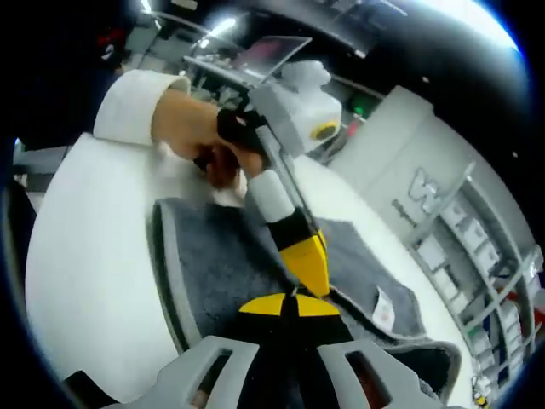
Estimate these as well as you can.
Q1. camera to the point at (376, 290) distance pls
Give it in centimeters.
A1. Roughly 20.2 centimeters from the viewpoint.

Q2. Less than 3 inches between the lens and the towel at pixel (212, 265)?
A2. No

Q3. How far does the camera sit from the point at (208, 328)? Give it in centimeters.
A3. The depth is 7.7 centimeters.

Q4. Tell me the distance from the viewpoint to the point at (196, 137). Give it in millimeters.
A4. It's about 137 millimeters away.

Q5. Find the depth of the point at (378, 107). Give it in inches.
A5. Around 88.9 inches.

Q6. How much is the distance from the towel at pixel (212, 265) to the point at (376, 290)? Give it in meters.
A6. The distance is about 0.207 meters.

